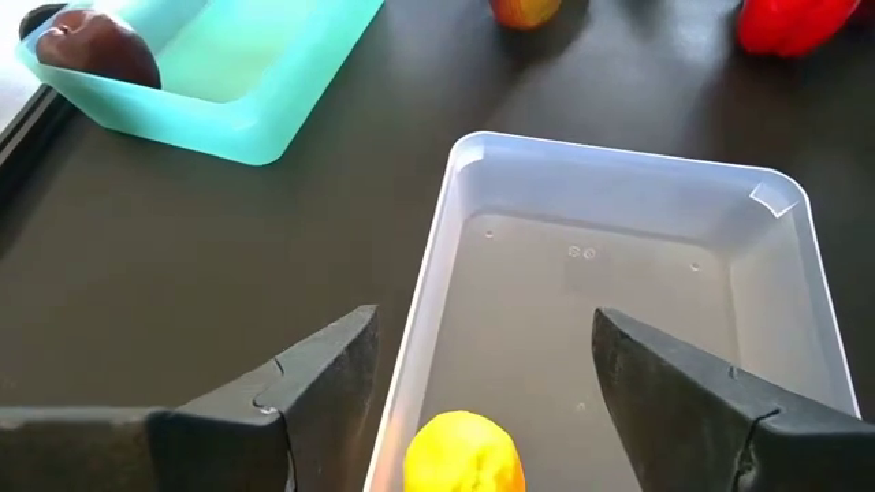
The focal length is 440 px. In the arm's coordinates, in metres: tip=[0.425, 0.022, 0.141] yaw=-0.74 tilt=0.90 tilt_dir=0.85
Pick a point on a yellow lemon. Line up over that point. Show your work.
Yellow lemon: at (465, 453)
Going straight down, the gripper lands at: (472, 417)
Gap right in the image: about -0.004 m
Gap up in the image: about -0.017 m
Image right, in the arm's axes = (cos(yaw), sin(yaw)) = (cos(-0.74), sin(-0.74)) = (0.738, -0.674)
Image up, in the arm's axes = (-sin(yaw), cos(yaw)) = (0.674, 0.738)
Move = gap right * image right + gap up * image up = -0.004 * (0.738, -0.674) + (-0.017) * (0.674, 0.738) = (-0.014, -0.010) m
Goal = tip + move = (0.425, 0.022) + (-0.014, -0.010) = (0.411, 0.012) m
Distance to move = sqrt((-0.014)^2 + (-0.010)^2) = 0.017 m
Lined up before moving (within 0.02 m)? 0.017 < 0.02, so yes
